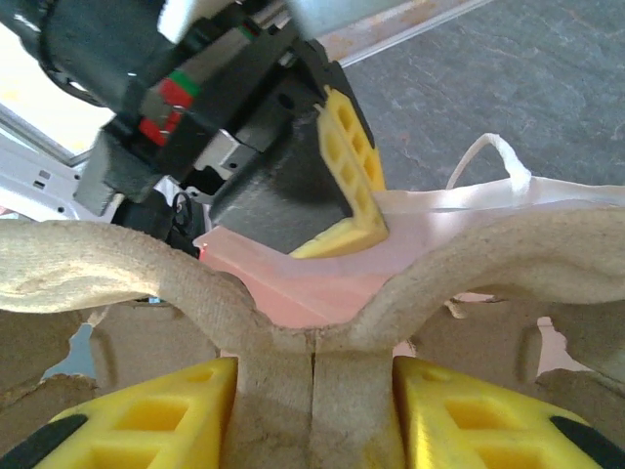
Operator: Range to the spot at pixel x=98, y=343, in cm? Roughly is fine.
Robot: ~9 centimeters.
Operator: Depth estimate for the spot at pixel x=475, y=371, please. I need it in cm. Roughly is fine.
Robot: ~9 centimeters.
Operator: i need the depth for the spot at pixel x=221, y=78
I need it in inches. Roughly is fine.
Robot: ~4 inches.
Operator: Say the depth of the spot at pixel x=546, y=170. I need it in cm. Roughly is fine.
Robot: ~41 centimeters.
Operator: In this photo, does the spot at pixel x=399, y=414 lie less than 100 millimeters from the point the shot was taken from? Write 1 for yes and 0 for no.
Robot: 1
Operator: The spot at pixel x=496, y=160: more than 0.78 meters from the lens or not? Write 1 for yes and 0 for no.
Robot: 0
